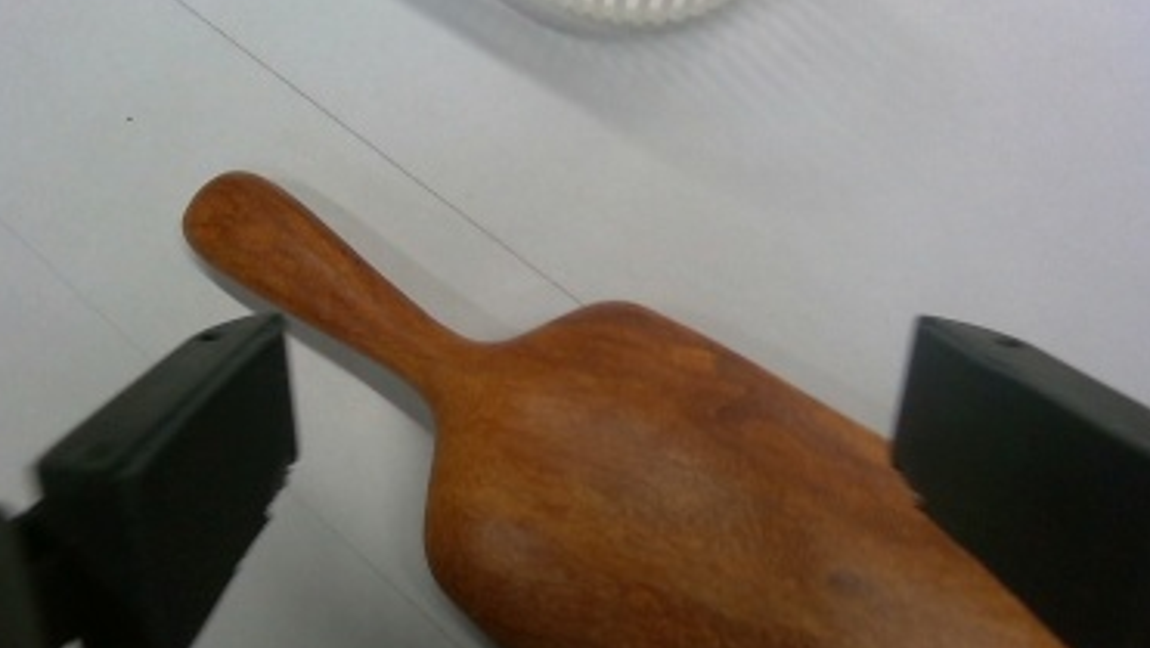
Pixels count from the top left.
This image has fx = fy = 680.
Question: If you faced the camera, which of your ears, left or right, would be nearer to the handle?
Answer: right

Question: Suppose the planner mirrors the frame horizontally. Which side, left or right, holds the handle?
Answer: right

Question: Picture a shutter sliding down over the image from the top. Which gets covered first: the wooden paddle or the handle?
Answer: the handle

